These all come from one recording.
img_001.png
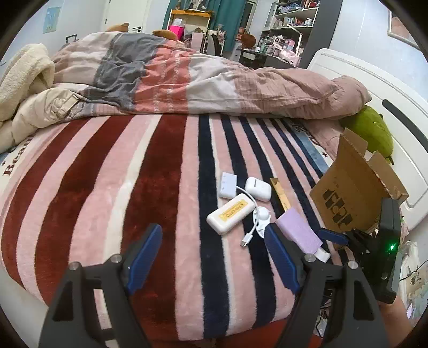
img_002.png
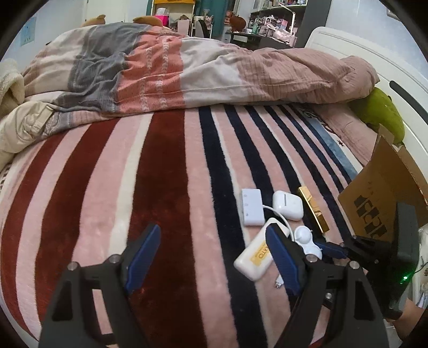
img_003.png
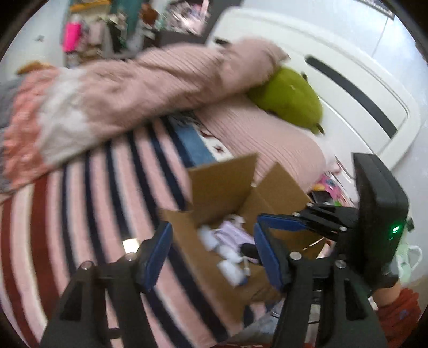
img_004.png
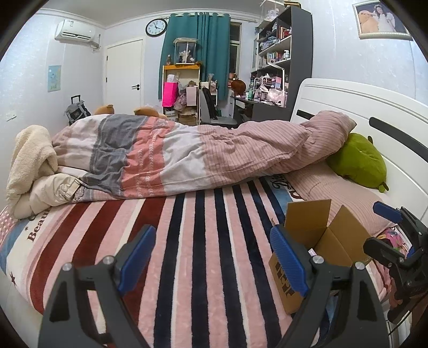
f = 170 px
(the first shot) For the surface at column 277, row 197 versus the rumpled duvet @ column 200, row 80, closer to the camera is the surface at column 277, row 197.
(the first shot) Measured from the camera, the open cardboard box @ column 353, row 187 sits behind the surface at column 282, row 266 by 5.2 inches.
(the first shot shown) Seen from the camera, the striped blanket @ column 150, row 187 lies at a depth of 9.8 inches.
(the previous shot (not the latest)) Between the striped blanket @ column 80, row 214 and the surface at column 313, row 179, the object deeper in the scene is the surface at column 313, row 179.
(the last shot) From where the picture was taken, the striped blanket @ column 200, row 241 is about 16.1 inches away.
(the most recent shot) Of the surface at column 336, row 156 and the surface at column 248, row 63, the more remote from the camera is the surface at column 248, row 63.
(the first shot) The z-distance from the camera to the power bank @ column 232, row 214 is 9.2 inches.
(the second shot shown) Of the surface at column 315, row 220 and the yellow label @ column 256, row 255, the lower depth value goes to the yellow label @ column 256, row 255.
